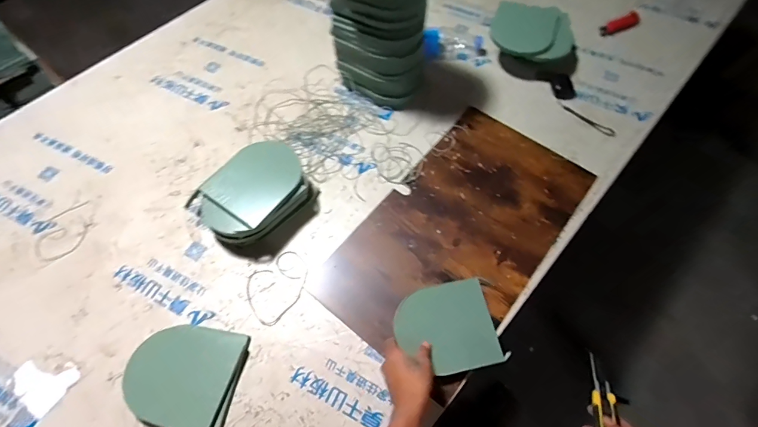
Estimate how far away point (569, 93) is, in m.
0.934
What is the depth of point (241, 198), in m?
0.723
